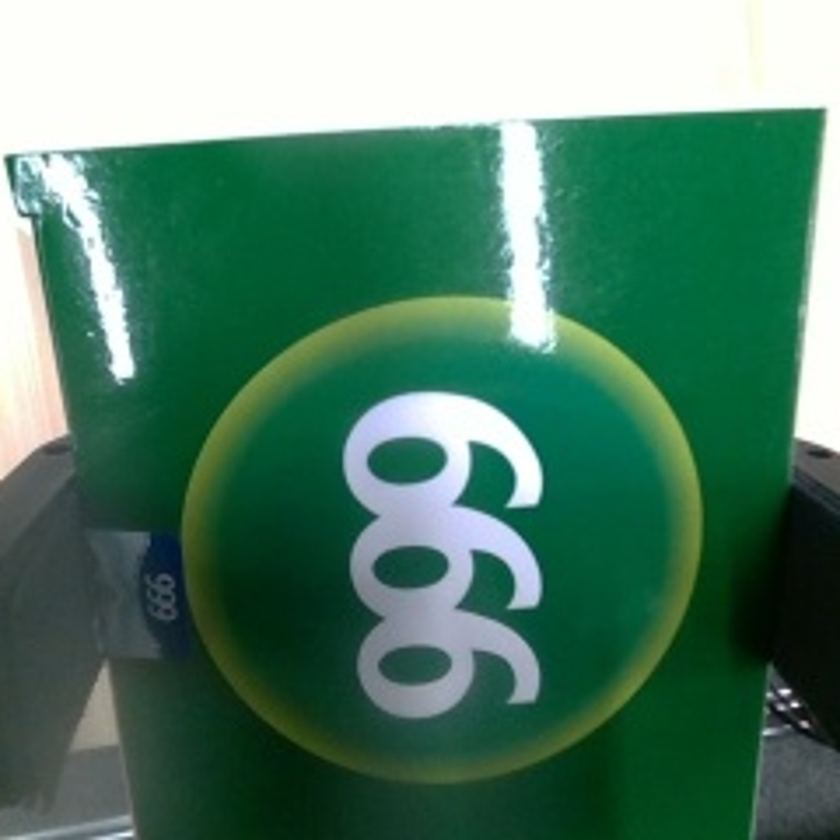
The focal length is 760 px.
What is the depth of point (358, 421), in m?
0.074
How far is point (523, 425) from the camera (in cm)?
7.4
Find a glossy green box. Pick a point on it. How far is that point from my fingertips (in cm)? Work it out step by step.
Where the fingertips would meet: at (415, 463), depth ~ 11.2 cm
Glossy green box: at (425, 341), depth ~ 7.2 cm
Forward = object depth - fingertip depth = 7.2 - 11.2 = -4.0 cm
Right of the fingertips ~ -0.2 cm
Down from the fingertips ~ -1.4 cm
Straight-line distance = sqrt(forward**2 + right**2 + down**2) = sqrt((-4.0)**2 + (-0.2)**2 + (-1.4)**2) = 4.2 cm
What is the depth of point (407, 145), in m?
0.067
